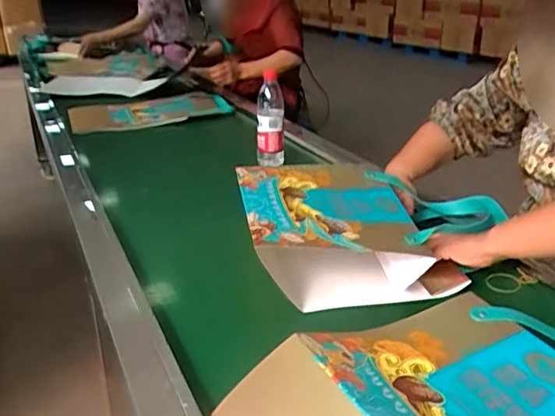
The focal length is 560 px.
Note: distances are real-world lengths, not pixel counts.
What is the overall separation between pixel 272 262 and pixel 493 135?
66.9 centimetres

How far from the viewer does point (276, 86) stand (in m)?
1.45

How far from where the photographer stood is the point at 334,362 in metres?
0.57

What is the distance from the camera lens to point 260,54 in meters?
2.70

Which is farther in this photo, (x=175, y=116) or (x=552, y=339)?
(x=175, y=116)

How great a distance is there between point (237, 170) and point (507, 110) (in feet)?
1.95

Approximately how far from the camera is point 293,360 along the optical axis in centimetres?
58.3

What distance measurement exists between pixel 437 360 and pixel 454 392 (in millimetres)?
47

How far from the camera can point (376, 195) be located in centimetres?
94.3

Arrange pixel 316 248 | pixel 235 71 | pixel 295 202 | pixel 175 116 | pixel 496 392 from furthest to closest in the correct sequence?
pixel 235 71
pixel 175 116
pixel 295 202
pixel 316 248
pixel 496 392

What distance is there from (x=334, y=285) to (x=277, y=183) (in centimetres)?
25.6

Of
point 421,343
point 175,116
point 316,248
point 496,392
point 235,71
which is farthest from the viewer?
point 235,71

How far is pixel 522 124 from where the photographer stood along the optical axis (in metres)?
1.18

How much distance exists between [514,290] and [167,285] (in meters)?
1.14

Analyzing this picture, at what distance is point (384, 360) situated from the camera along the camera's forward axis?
0.61 m

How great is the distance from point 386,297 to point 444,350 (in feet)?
0.63

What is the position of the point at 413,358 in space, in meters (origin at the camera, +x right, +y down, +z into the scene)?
(0.151, 0.168, 0.620)

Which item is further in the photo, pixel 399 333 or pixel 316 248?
pixel 316 248

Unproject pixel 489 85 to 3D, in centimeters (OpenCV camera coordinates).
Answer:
(44.5, -25.7, 116.8)

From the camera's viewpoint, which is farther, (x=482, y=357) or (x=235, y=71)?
(x=235, y=71)

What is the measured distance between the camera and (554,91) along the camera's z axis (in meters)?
1.08

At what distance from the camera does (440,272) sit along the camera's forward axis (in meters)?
0.89

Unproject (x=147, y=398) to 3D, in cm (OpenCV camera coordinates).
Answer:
(-14.0, 20.5, 59.9)
